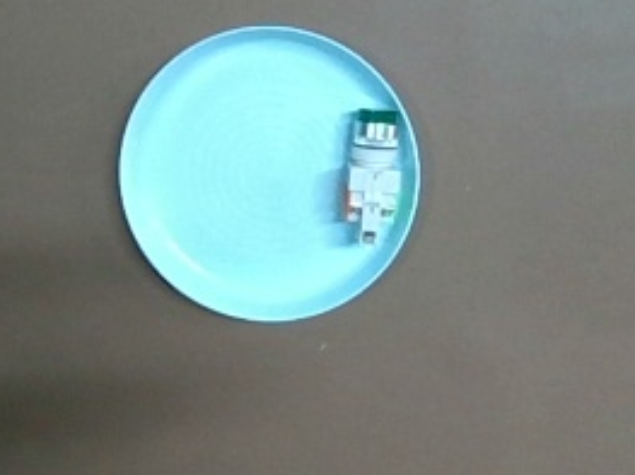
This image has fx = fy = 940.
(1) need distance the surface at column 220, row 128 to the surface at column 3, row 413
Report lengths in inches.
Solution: 9.5 in
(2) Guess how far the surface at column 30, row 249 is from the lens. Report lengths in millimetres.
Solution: 603 mm
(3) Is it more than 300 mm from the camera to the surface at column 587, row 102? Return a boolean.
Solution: true
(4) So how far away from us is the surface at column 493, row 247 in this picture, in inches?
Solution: 23.7 in
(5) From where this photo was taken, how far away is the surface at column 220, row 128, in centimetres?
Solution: 58.4 cm
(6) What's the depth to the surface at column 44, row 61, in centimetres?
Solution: 57.7 cm
